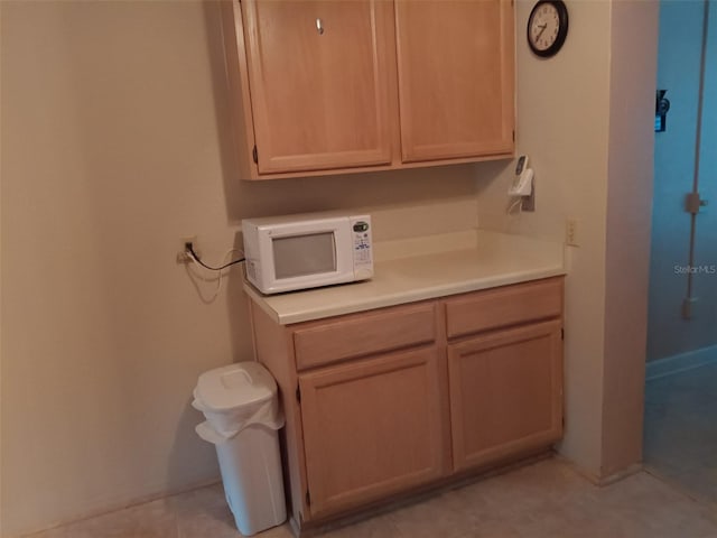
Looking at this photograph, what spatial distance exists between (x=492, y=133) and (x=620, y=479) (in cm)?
156

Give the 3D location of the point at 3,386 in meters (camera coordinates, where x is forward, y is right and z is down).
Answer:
(2.16, -1.37, 0.45)

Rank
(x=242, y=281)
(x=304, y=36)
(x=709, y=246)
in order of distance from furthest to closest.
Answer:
(x=709, y=246), (x=242, y=281), (x=304, y=36)

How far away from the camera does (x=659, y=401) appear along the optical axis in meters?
3.01

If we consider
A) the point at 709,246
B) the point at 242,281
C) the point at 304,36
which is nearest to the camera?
the point at 304,36

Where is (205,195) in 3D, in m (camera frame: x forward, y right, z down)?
(2.33, -0.64, -0.31)

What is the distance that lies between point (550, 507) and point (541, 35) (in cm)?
187

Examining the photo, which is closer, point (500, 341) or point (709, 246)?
point (500, 341)

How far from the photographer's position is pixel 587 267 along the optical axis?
2.22 m

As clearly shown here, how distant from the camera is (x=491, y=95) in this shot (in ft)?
7.86

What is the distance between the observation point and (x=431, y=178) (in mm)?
2721

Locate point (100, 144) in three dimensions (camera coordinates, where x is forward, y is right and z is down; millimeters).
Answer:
(2146, -990, -479)

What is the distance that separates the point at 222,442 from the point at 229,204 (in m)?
0.96

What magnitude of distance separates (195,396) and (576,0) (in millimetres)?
2076

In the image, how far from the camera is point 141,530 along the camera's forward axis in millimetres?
2252

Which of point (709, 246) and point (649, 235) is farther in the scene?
point (709, 246)

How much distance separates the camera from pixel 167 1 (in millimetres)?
2154

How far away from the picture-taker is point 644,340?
2332 mm

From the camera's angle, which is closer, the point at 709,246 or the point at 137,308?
the point at 137,308

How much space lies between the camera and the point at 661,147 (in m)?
3.01

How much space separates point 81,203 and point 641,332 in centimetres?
230

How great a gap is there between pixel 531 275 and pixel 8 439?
217cm

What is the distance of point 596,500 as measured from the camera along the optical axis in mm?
2232
